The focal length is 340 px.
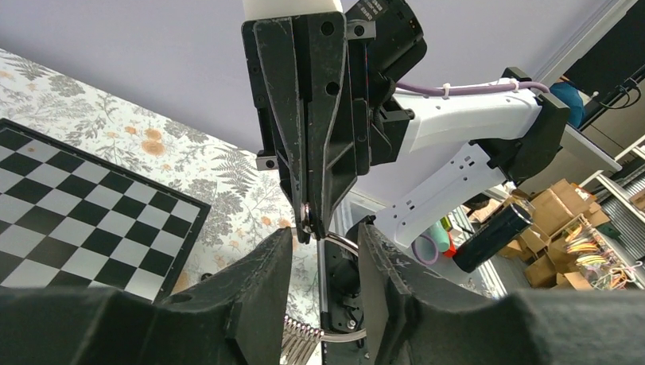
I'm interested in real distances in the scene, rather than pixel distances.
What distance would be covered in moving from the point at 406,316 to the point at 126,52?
0.776 m

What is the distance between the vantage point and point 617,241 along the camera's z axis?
3.390 m

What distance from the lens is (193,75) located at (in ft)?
2.296

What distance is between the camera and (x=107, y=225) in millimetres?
461

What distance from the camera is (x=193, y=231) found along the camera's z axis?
1.719 ft

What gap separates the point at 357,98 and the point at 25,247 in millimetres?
418

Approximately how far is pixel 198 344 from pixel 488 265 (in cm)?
106.7

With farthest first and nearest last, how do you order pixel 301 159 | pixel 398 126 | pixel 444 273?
pixel 444 273, pixel 398 126, pixel 301 159

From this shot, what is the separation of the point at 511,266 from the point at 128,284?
3.544 meters

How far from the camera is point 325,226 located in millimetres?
168

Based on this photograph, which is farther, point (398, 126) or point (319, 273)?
point (319, 273)

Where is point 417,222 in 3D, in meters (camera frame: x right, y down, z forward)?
(0.147, 0.061, 0.522)

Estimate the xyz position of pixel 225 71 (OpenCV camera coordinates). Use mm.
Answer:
(-196, -225, 699)

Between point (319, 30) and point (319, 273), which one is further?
point (319, 273)

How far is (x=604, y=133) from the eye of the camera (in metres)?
3.707

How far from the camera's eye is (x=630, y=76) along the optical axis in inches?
29.32

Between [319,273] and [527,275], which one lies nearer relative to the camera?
[319,273]

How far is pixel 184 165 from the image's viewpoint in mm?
648

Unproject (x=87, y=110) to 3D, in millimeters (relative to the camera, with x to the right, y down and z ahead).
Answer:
(-424, -130, 624)

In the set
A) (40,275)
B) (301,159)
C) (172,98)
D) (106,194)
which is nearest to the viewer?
(301,159)

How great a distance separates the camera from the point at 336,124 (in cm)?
21.4

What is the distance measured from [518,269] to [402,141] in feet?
11.642

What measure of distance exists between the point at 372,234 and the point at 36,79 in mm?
748
